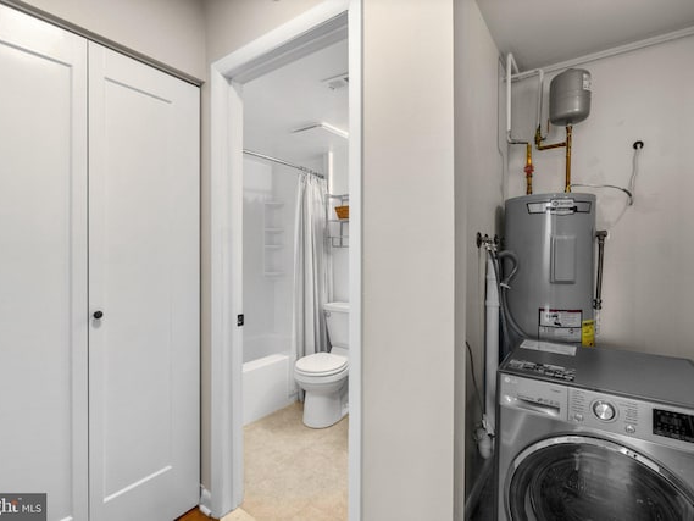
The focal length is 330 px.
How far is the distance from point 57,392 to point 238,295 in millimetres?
751

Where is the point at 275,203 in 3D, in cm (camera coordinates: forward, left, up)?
(349, 75, 60)

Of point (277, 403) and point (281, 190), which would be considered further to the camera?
point (281, 190)

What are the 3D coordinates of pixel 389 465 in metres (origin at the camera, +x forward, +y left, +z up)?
(1.12, -0.15, -0.69)

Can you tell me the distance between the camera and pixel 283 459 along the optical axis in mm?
2105

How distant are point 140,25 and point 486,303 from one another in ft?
6.60

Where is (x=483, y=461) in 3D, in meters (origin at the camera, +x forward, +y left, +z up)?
(1.72, -0.71, -1.05)

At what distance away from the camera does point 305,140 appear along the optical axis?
309 cm

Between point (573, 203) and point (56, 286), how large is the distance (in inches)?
86.7

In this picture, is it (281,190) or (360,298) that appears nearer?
(360,298)

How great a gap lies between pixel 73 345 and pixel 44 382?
0.15 meters

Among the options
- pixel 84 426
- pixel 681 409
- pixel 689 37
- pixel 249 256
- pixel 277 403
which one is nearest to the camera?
pixel 681 409

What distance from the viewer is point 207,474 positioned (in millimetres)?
1696

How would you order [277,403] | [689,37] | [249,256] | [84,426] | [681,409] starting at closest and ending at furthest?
[681,409] → [84,426] → [689,37] → [277,403] → [249,256]

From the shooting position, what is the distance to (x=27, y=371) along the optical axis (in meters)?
1.20

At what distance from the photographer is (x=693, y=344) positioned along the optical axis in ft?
5.25

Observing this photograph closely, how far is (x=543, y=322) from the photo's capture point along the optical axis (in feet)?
5.23

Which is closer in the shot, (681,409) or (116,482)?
(681,409)

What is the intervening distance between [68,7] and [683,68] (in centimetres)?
273

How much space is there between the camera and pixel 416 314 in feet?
3.49

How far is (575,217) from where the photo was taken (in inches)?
60.3

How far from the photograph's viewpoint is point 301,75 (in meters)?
1.99

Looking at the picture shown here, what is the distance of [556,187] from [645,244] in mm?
527
